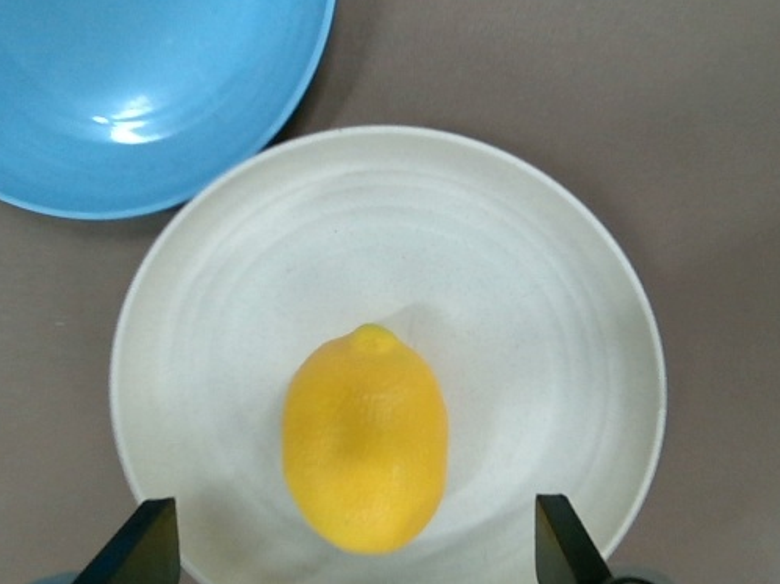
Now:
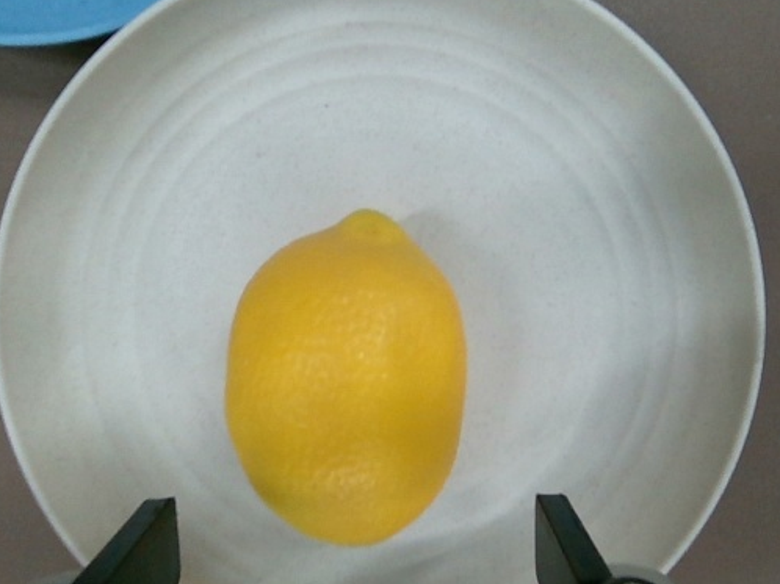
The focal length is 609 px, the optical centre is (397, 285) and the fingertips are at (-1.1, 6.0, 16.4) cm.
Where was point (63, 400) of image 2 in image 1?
[164, 455]
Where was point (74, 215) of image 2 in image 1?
[159, 327]
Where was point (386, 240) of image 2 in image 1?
[384, 350]
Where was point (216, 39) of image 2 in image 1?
[251, 196]
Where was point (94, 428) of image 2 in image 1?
[187, 472]
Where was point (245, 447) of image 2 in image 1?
[298, 494]
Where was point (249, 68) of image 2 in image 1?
[277, 210]
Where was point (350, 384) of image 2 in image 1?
[365, 456]
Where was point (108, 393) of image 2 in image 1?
[195, 447]
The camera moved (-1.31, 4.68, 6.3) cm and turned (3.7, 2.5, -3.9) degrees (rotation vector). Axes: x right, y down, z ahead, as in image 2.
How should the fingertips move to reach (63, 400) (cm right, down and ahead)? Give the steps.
In image 1: (164, 455)
Lens distortion: small
With the camera's turn undone = (164, 455) rotated by (-3.7, -2.5, 3.9) degrees = (115, 484)
Shift in y = 484 − 400 = 84 px
Pixels from centre = 484 − 285 = 199 px
Depth = (focal length × move down − pixels from centre × move ahead) / shift = (609 × 4.68 − 199 × 6.3) / 84 = (2850.12 − 1253.7) / 84 = 1596.42 / 84 = 19.0 cm
Right of the camera = (x − centre x) × depth / focal length = (63 − 397) × 19.0 / 609 = -10.4 cm
Down from the camera = (y − centre y) × depth / focal length = (400 − 285) × 19.0 / 609 = 3.6 cm
Offset = (right, down, depth) − fingertips = (-10.4, 3.6, 19.0) − (-1.1, 6.0, 16.4) = (-9.3, -2.4, 2.6) cm
Between the fingers? no
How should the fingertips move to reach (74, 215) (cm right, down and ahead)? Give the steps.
In image 1: (159, 327)
Lens distortion: small
With the camera's turn undone = (159, 327) rotated by (-3.7, -2.5, 3.9) degrees = (123, 350)
Shift in y = 350 − 215 = 135 px
Pixels from centre = 350 − 285 = 65 px
Depth = (focal length × move down − pixels from centre × move ahead) / shift = (609 × 4.68 − 65 × 6.3) / 135 = (2850.12 − 409.5) / 135 = 2440.62 / 135 = 18.1 cm
Right of the camera = (x − centre x) × depth / focal length = (74 − 397) × 18.1 / 609 = -9.6 cm
Down from the camera = (y − centre y) × depth / focal length = (215 − 285) × 18.1 / 609 = -2.1 cm
Offset = (right, down, depth) − fingertips = (-9.6, -2.1, 18.1) − (-1.1, 6.0, 16.4) = (-8.5, -8.1, 1.7) cm
Between the fingers? no
